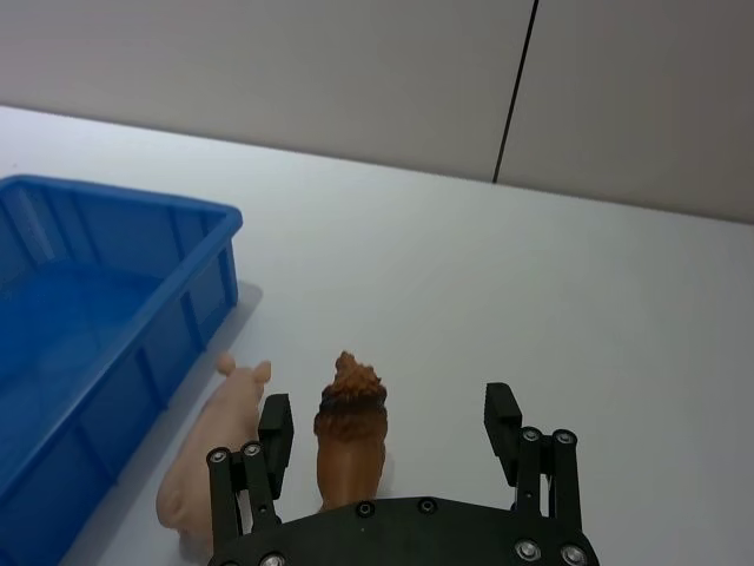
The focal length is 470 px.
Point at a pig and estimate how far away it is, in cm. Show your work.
Location: (226, 423)
Edge pixels: (180, 532), (247, 368)
Size in the image = √((247 − 180)² + (532 − 368)²) = 177 px
True size ≈ 8.2 cm
Distance from the camera = focal length × true size ÷ size in the image = 470 × 8.2 ÷ 177 = 21.8 cm
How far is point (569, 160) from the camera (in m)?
0.500
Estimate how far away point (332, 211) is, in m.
0.461
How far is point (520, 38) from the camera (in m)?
0.443
